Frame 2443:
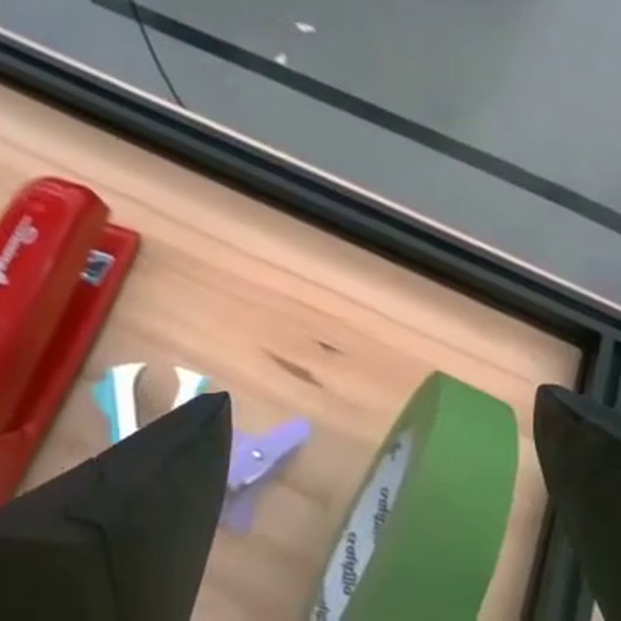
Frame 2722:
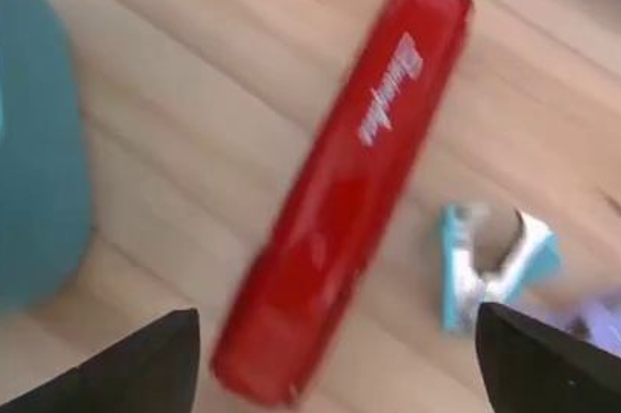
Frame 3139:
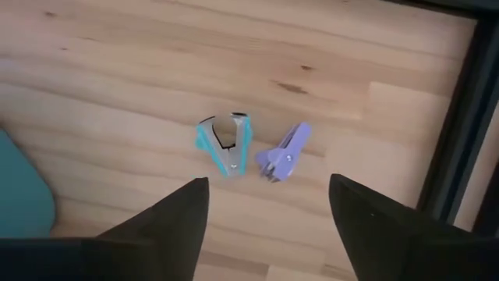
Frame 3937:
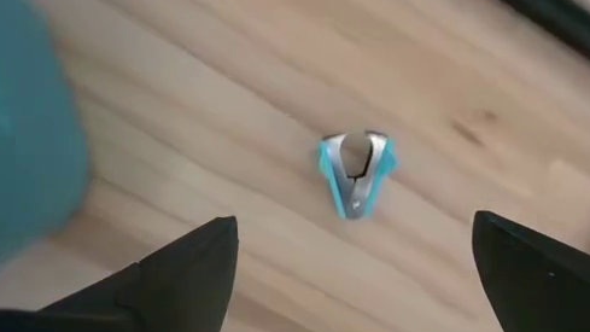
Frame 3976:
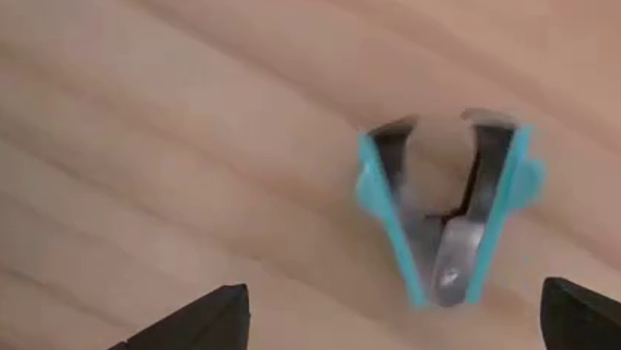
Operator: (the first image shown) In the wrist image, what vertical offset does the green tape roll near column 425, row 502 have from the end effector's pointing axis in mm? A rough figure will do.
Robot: I'd say 35 millimetres down.
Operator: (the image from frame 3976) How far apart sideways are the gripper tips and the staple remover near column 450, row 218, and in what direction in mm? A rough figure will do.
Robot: My estimate is 17 millimetres to the right.
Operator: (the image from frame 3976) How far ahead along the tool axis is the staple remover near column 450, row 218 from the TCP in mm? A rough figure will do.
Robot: 31 millimetres.
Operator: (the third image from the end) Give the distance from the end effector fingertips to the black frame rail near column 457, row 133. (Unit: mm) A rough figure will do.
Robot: approx 188 millimetres
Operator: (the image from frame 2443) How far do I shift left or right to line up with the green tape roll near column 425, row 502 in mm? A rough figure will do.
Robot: Close to 11 millimetres to the right.
